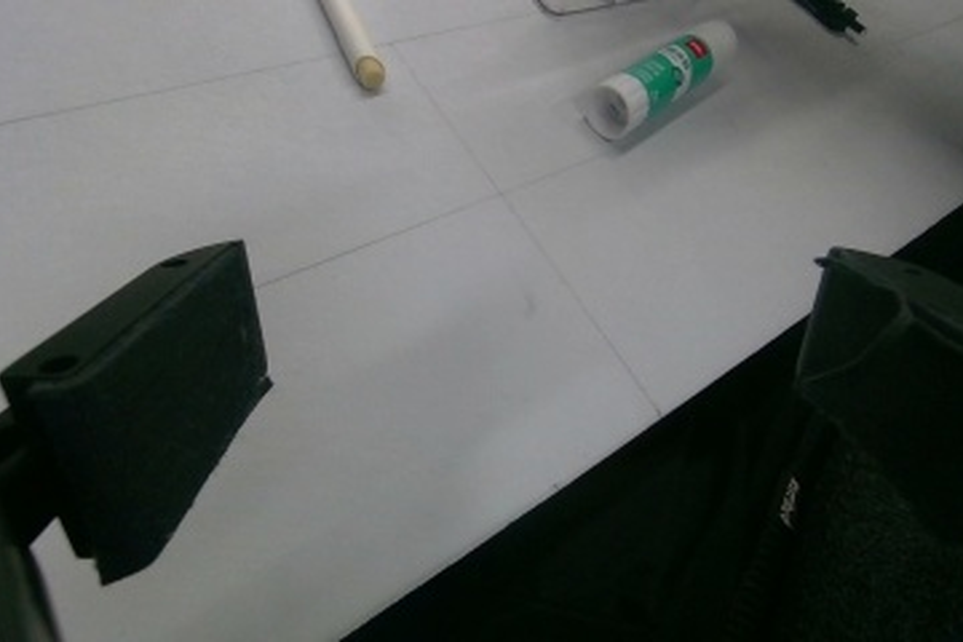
> Suppose this picture is shown in a mirrored, selfie-style preview. Does the glue stick near 670,73 appear on the left or right side of the white stick near 367,70?
left
> If a wiper moved leftward across the whole photo, which would it pass later, the glue stick near 670,73 or the white stick near 367,70?
the white stick
